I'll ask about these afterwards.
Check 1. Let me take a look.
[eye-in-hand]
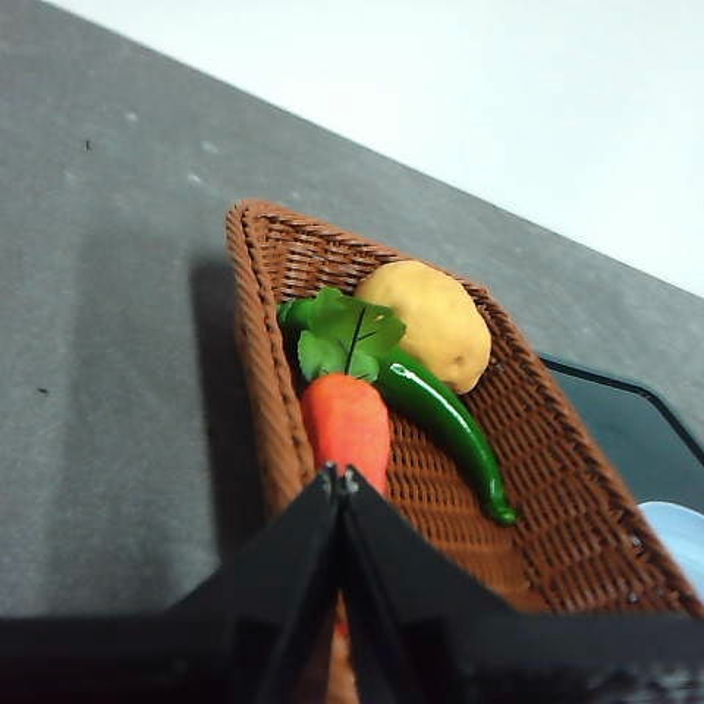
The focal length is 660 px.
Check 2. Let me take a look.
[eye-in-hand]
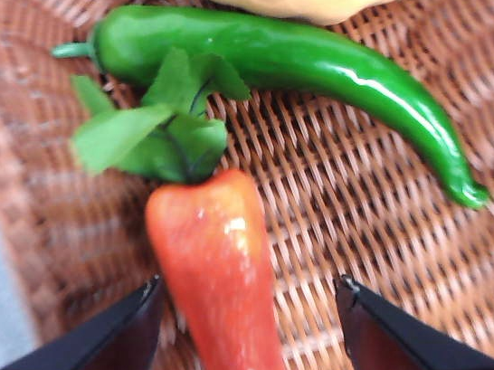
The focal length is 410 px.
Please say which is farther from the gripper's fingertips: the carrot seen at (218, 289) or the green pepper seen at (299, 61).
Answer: The green pepper.
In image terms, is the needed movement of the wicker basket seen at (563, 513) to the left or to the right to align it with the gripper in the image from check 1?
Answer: Left.
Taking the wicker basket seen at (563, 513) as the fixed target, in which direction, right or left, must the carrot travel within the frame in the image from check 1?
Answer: Right.
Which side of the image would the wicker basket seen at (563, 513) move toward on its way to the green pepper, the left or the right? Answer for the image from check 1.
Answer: Left.
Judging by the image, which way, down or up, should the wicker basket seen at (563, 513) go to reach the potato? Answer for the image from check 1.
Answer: Up.
